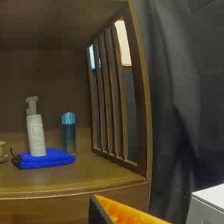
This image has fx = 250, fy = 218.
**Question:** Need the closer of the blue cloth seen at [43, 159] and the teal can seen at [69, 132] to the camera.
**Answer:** The blue cloth.

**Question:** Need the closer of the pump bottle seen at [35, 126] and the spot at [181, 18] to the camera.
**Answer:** The pump bottle seen at [35, 126].

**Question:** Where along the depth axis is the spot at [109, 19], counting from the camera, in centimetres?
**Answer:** 52.4 cm.

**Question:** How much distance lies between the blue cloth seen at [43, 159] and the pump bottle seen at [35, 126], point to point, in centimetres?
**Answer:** 11.4 cm.

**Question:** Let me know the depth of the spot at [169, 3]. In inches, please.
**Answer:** 50.8 in.

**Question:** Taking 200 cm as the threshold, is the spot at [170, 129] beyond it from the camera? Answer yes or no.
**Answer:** No.

